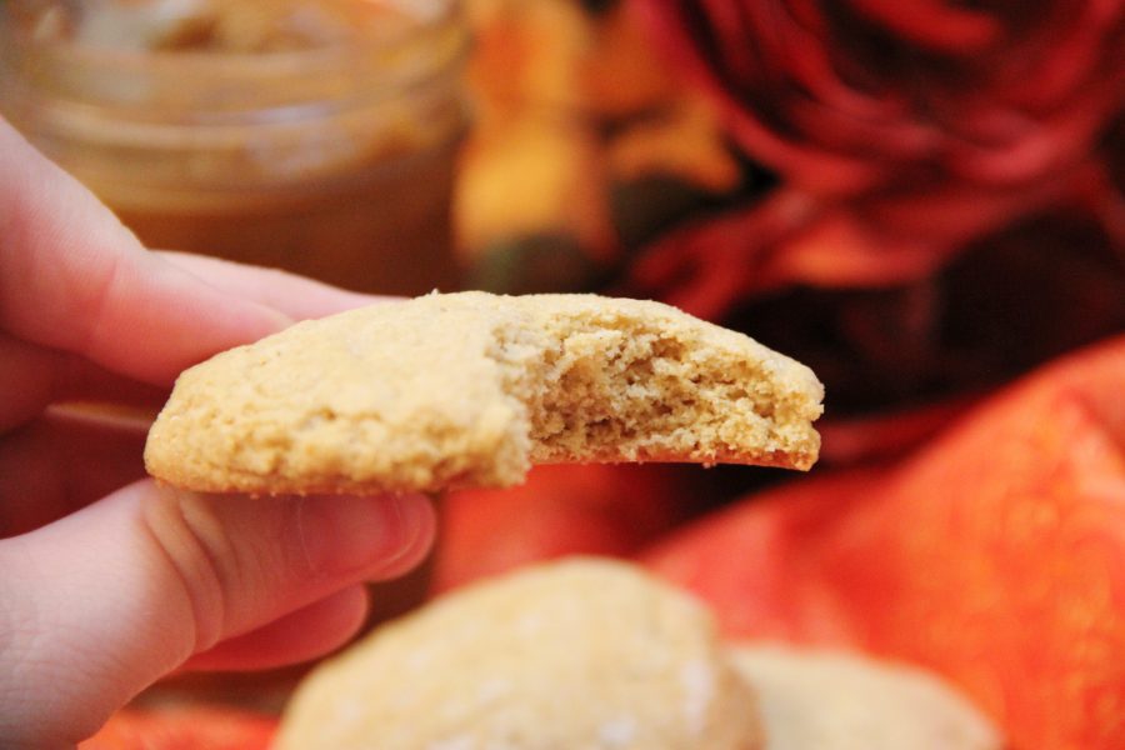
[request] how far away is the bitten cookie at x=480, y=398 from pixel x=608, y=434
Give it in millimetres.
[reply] 24 millimetres
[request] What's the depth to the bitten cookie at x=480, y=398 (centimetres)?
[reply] 14.0 centimetres
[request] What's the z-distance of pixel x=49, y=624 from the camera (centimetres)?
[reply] 15.0 centimetres
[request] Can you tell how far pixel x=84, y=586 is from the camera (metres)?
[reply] 0.154 metres
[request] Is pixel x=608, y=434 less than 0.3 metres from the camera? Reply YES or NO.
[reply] YES
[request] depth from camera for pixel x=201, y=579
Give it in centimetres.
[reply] 16.3 centimetres
